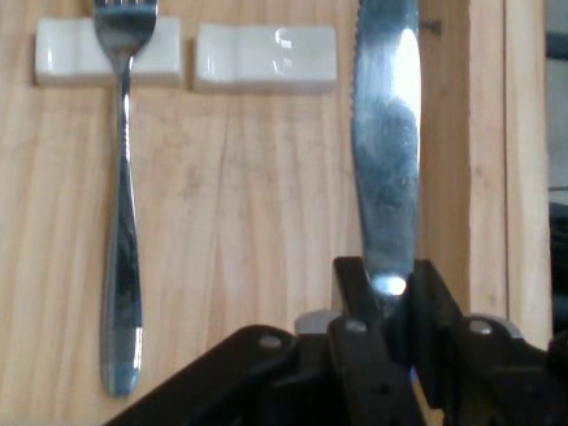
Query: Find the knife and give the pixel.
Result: (386, 111)
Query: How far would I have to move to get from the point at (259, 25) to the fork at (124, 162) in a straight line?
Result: Just about 11cm.
